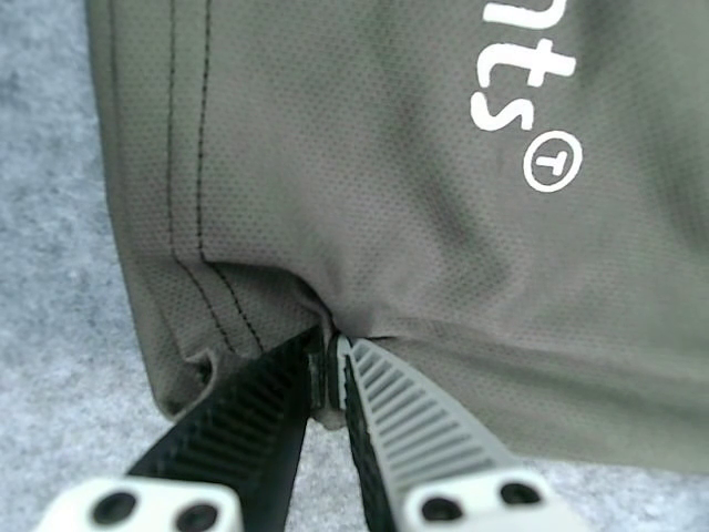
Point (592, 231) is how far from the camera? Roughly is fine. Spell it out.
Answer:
One hundred thirty-two millimetres.
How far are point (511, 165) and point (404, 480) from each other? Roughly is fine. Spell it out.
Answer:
Seventy-eight millimetres.
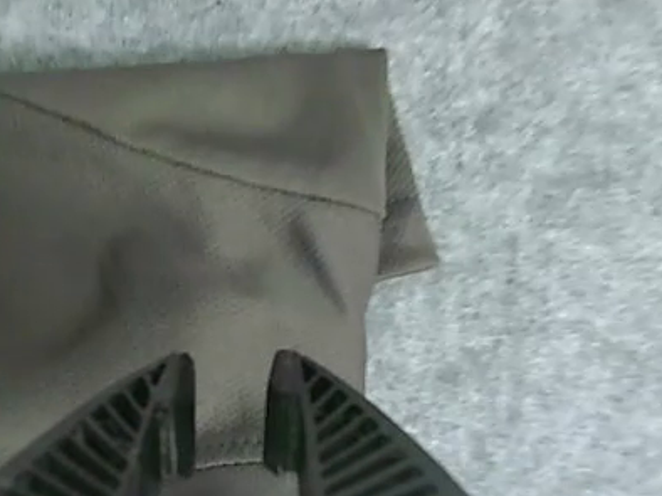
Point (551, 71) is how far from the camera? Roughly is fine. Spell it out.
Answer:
One hundred ninety-nine millimetres.
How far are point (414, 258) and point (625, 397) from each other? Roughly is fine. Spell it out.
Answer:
Sixty-one millimetres.
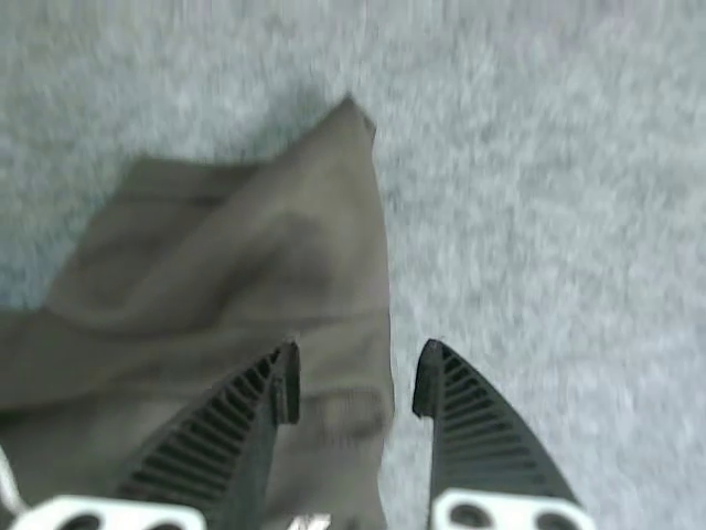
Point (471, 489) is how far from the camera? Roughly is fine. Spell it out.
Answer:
Seventy-nine millimetres.
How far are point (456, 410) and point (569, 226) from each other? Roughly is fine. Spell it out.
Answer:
One hundred twenty-one millimetres.
